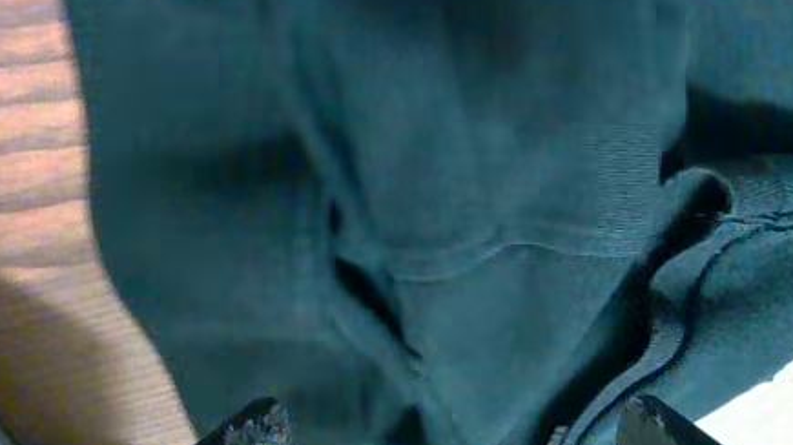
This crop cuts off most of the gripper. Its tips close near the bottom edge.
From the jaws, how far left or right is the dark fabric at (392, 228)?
left 0.018 m

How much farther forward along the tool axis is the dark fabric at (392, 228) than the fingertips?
about 0.081 m

